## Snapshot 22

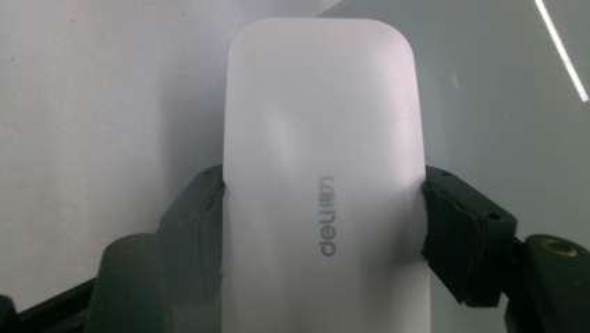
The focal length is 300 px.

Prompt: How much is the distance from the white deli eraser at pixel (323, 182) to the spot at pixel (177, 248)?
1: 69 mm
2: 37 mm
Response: 2

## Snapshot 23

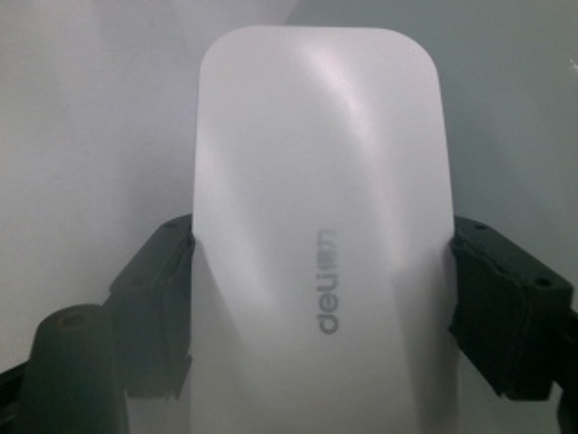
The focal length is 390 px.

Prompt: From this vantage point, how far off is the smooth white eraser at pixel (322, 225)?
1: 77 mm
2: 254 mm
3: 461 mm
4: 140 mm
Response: 1

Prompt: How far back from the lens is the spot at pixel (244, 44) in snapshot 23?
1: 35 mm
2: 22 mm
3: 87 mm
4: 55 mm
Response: 3

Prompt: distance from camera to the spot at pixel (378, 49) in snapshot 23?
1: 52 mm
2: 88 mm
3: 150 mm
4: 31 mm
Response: 2

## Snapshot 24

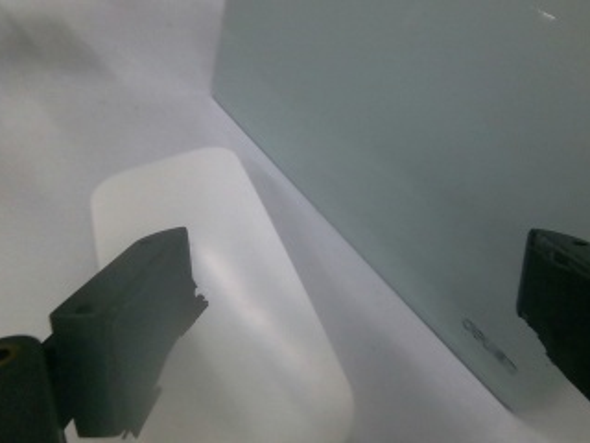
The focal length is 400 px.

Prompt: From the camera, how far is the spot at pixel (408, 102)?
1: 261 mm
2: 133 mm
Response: 2

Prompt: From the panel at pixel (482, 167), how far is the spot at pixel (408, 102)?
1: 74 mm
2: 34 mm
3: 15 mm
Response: 2

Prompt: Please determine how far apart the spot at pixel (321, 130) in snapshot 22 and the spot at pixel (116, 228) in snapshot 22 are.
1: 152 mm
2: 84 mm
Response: 2

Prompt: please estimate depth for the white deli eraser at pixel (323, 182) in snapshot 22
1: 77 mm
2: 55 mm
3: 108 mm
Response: 1

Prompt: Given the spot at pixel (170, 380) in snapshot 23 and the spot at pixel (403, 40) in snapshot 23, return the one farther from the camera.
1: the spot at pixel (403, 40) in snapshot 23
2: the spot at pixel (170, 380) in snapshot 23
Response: 1

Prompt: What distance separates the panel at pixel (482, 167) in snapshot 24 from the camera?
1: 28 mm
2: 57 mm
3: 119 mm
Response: 3

